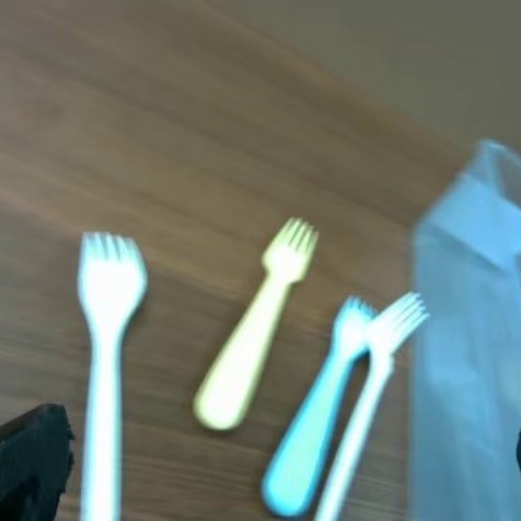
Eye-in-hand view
Q: If the yellow plastic fork at x=229, y=384 is pushed straight away from the thin white fork at x=113, y=274, which way does the yellow plastic fork at x=229, y=384 slide in the image, right or left?
a: left
b: right
A: b
Q: Exchanging the yellow plastic fork at x=229, y=384 with the white plastic fork at x=403, y=317, does the yellow plastic fork at x=229, y=384 travel toward the image's right or left side?
a: left
b: right
A: b
Q: Which direction, right or left, in the camera's frame, would you tell someone to slide the white plastic fork at x=403, y=317 so it sits level with the gripper side to side?
a: left
b: right
A: a
Q: Once the picture is rotated 180 degrees, which would have the smaller top-origin y pixel value, the thin white fork at x=113, y=274 or the yellow plastic fork at x=229, y=384?
a: the yellow plastic fork
b: the thin white fork
A: a
Q: If you stood where the camera is, facing the same way, which way, left or right, would you turn your head to look straight at the thin white fork at x=113, y=274?
a: right
b: left
A: b
Q: In standard image coordinates, where y grows downward, which of the thin white fork at x=113, y=274 or the yellow plastic fork at x=229, y=384 has the larger y value?
a: the thin white fork
b: the yellow plastic fork
A: b
